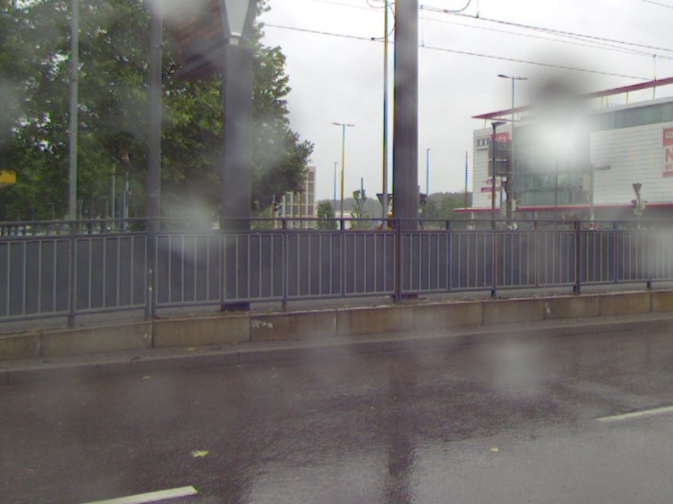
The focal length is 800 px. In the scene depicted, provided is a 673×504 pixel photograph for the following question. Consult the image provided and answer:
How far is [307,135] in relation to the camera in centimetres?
6046

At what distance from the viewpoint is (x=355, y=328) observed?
8.78m

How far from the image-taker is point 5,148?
3656 centimetres

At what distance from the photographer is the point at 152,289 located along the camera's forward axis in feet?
26.2

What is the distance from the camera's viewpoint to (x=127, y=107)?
35.0m

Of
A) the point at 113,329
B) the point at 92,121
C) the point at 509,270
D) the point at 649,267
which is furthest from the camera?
the point at 92,121

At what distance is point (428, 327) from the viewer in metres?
9.05

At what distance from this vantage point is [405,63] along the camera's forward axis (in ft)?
31.8

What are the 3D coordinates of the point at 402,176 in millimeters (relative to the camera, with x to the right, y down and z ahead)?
(805, -879, 9613)

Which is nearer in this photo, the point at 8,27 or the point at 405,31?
the point at 405,31

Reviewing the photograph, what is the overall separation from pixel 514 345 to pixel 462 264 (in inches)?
45.1

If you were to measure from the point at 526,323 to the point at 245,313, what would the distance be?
11.3ft

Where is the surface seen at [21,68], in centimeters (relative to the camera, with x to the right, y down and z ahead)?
(-1267, -716, 3272)

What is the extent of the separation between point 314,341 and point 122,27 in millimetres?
31588

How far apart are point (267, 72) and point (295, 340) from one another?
3251 cm

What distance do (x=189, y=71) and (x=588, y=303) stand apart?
5902mm

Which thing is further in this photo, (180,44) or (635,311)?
(635,311)

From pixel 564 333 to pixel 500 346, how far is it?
0.87 m

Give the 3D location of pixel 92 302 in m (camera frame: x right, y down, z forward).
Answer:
(-2.28, 0.45, 7.70)

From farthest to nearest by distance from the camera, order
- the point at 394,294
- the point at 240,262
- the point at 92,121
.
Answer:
the point at 92,121 → the point at 394,294 → the point at 240,262

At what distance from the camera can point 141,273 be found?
792cm

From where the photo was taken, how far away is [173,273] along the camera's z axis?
8044 mm

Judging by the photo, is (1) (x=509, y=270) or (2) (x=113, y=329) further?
(1) (x=509, y=270)
